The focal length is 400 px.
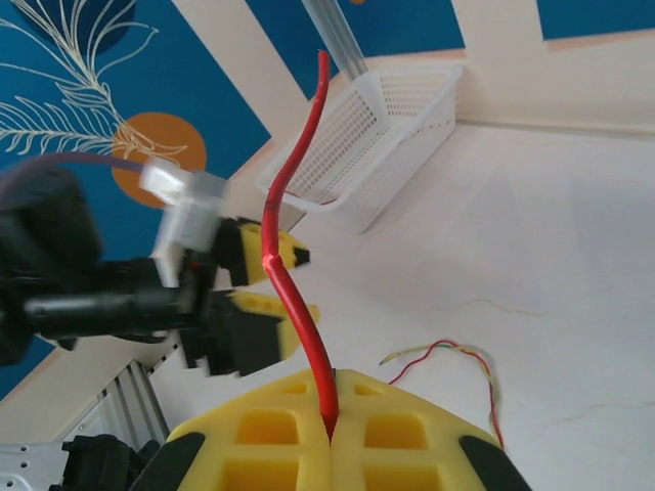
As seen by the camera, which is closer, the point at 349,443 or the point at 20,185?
the point at 349,443

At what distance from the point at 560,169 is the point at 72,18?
710 millimetres

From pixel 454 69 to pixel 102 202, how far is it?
24.13 inches

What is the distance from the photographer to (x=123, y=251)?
69.3 centimetres

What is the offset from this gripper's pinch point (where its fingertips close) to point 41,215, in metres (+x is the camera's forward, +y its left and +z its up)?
(0.140, 0.168, 0.051)

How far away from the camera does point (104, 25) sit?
587 millimetres

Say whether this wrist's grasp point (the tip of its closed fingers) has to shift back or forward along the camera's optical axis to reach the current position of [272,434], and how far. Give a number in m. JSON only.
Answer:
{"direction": "back", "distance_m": 0.021}

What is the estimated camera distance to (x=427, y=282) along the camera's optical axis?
20.95 inches

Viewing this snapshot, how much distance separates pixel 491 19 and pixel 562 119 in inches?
7.11

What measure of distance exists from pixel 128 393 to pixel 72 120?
1.519 feet

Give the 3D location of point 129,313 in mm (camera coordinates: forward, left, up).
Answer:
(262, 128, -44)

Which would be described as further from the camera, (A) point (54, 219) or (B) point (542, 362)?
(B) point (542, 362)

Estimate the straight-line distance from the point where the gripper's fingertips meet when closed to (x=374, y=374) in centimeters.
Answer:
41.2

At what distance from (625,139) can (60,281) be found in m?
0.640

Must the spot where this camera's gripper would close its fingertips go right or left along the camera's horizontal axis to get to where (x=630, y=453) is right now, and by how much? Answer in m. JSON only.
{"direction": "right", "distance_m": 0.244}

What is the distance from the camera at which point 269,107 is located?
772mm

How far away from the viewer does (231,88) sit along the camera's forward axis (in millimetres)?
720

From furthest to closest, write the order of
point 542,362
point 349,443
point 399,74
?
point 399,74 → point 542,362 → point 349,443

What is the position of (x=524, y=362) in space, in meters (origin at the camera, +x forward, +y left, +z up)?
(0.405, -0.202, -0.119)

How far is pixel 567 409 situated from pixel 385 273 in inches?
10.98

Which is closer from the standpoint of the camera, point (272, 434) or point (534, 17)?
point (272, 434)

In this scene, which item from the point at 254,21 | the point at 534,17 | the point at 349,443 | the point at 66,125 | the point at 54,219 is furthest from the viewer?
the point at 254,21

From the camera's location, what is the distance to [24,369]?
0.663 m

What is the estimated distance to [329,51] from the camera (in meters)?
0.809

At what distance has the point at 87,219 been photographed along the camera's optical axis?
0.261 metres

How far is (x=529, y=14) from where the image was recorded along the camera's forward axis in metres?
0.518

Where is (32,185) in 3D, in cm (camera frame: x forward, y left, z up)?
(24.6, 18.1, 3.7)
